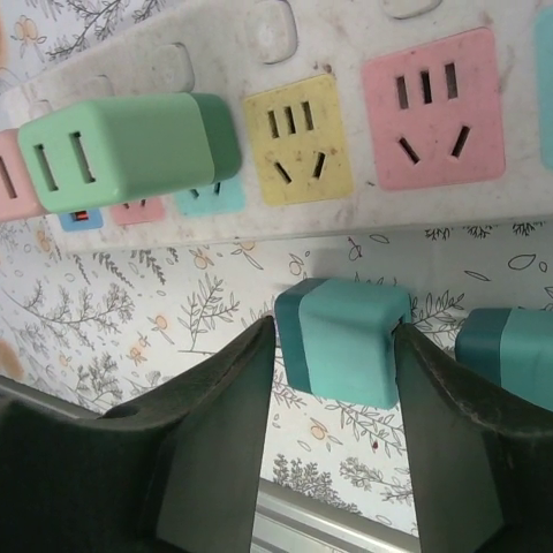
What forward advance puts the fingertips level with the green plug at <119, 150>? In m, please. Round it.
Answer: 0.01 m
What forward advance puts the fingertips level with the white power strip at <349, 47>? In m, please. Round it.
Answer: 0.04 m
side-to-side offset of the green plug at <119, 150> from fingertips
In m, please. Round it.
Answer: left by 0.05 m
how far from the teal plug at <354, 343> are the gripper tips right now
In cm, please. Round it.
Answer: 1 cm
